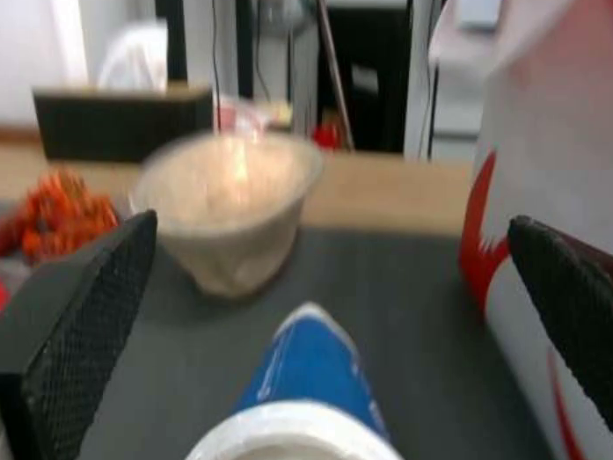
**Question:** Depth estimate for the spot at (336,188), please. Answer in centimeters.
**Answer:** Around 53.6 centimeters.

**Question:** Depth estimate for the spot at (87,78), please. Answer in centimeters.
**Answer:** Around 67.6 centimeters.

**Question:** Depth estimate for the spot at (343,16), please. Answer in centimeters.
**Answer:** Around 258.4 centimeters.

